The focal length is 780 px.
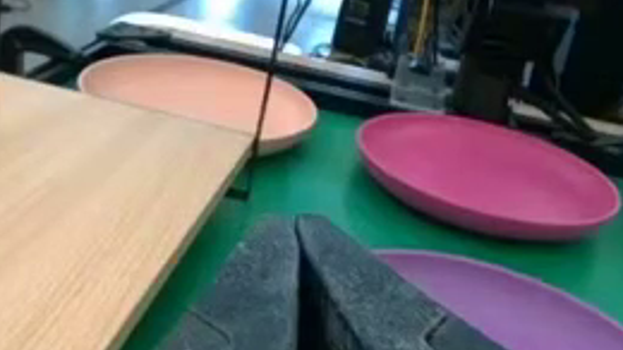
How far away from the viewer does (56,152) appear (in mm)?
431

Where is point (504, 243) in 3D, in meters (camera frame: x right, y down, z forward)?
(0.125, 0.044, 0.536)

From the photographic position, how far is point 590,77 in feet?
3.33

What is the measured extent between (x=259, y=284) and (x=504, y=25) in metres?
0.65

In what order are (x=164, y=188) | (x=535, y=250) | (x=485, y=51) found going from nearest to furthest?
(x=164, y=188) < (x=535, y=250) < (x=485, y=51)

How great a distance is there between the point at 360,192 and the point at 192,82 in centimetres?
19.7

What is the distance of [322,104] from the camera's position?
0.73 metres

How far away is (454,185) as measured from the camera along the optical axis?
0.61 m

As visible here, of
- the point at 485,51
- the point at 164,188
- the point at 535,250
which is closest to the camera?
the point at 164,188

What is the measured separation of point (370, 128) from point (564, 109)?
0.22 metres

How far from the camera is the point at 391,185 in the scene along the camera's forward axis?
21.76 inches

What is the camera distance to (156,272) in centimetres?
34.1

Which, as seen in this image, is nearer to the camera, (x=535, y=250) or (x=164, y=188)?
(x=164, y=188)

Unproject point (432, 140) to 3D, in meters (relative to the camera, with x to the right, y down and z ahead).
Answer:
(0.098, -0.030, 0.662)

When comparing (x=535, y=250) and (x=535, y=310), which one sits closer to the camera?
(x=535, y=310)

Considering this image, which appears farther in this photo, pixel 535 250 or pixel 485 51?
pixel 485 51

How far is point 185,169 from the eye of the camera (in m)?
0.44

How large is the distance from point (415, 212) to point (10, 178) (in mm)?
280

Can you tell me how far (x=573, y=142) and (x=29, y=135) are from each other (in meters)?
0.49

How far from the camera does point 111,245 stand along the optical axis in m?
0.35

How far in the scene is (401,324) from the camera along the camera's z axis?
0.245ft

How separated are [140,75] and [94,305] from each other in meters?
0.38

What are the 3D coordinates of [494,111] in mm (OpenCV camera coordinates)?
(164, -59, 730)
